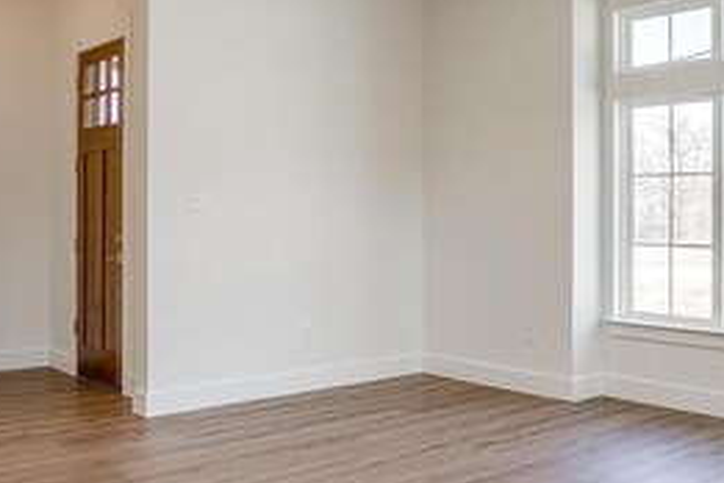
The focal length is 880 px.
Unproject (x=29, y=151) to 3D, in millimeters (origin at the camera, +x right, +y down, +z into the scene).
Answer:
(-2658, -739, 7631)

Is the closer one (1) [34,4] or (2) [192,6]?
(2) [192,6]

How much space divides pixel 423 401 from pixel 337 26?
9.00ft

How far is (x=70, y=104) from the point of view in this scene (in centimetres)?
736

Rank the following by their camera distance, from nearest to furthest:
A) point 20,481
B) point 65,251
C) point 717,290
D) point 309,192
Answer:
point 20,481, point 717,290, point 309,192, point 65,251

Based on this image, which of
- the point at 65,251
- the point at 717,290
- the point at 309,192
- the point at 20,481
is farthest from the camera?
the point at 65,251

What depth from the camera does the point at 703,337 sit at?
17.2 ft

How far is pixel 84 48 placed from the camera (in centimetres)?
710

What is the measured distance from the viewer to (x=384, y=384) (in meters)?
6.48

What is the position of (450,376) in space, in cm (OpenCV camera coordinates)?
(70, 102, 667)

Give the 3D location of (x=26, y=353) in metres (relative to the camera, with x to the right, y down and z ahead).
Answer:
(-2.68, 0.91, 7.65)

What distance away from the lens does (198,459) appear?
4649 mm

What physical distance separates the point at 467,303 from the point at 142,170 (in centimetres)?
247

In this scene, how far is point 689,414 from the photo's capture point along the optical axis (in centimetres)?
523

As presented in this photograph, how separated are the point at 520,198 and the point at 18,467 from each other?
3.43 metres

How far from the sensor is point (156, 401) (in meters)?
5.65

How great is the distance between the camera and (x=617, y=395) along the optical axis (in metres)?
5.76

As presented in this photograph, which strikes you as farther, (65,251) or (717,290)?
(65,251)

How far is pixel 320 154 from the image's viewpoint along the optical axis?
251 inches

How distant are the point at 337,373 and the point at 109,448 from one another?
1907 mm

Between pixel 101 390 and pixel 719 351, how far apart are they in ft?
14.0

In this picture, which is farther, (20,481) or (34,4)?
(34,4)

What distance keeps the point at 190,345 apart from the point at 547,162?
2.62 metres
